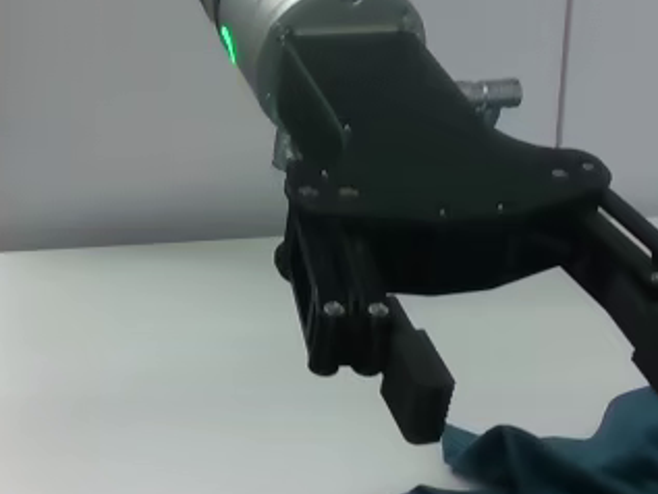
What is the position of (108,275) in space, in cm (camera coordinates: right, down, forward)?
(-14.0, 1.8, 79.3)

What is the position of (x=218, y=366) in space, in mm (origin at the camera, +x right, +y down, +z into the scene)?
(-59, 64, 671)

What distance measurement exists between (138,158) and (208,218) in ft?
0.215

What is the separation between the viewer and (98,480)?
56.2 cm

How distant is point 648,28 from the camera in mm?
873

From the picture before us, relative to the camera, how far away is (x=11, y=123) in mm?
835

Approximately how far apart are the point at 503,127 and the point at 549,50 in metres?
0.061

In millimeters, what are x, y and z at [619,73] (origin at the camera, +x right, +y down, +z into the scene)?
(202, -121, 883)

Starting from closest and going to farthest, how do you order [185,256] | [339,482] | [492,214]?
[492,214] → [339,482] → [185,256]

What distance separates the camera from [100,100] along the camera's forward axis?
0.839m

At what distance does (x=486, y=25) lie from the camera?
0.854 meters

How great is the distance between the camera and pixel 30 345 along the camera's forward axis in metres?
0.694

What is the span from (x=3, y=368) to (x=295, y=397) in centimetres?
16.1

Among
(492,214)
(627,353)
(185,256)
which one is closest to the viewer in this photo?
(492,214)

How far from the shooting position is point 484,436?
555 millimetres

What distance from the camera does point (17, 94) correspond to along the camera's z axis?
82.8cm

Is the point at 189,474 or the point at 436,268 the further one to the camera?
the point at 189,474

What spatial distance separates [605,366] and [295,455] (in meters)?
0.188

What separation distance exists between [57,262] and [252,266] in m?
0.128

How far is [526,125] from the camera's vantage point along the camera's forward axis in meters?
0.888

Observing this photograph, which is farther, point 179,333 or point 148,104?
point 148,104

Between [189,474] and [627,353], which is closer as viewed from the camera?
[189,474]

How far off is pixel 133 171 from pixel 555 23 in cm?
30.5
